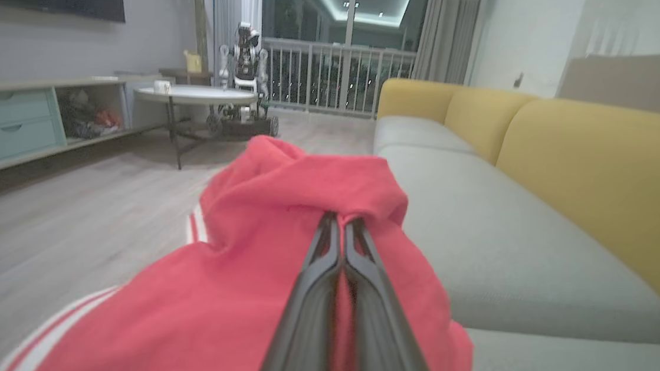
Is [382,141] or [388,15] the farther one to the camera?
[388,15]

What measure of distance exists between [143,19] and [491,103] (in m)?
2.829

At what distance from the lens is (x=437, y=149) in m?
1.519

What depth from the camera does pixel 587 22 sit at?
1.414 meters

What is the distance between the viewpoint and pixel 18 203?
1.338 metres

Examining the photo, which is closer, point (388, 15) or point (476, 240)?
point (476, 240)

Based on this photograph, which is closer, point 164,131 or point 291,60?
point 164,131

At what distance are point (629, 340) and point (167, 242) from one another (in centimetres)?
140.1

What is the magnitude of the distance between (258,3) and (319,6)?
0.756 metres

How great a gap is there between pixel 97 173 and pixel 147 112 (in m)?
0.672

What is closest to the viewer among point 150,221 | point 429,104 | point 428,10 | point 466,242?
point 466,242

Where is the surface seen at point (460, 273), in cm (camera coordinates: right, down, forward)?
(25.6, 17.3, 54.9)

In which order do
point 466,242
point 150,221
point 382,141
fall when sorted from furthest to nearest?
1. point 382,141
2. point 150,221
3. point 466,242

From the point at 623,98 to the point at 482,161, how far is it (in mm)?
603

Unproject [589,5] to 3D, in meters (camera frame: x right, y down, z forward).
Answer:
(1.338, -0.933, 1.392)

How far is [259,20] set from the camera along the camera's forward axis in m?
3.612

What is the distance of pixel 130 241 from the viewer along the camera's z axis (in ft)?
3.781

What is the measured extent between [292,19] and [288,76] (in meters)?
0.709

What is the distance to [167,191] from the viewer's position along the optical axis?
5.187 feet

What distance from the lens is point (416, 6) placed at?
3.480m

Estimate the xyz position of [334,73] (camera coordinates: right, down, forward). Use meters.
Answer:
(0.066, -1.483, 3.849)

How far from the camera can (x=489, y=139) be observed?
5.286 ft

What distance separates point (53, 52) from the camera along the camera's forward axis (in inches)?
70.94
